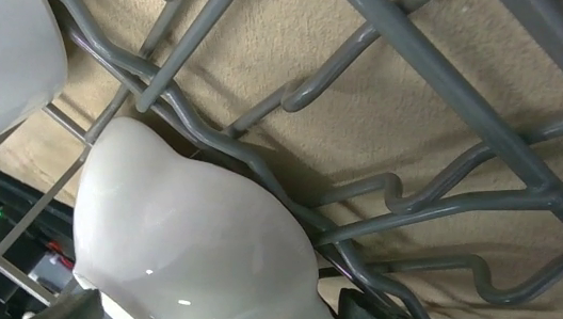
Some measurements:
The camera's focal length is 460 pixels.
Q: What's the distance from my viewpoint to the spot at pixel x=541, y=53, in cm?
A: 7.0 cm
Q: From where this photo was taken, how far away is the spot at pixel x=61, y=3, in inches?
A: 4.3 in
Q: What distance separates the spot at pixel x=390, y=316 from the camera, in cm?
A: 11.2 cm
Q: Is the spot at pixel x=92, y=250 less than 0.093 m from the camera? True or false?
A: false
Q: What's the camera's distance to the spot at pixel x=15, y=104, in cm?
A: 11.2 cm
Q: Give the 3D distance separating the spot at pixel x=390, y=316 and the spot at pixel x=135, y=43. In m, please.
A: 0.091 m
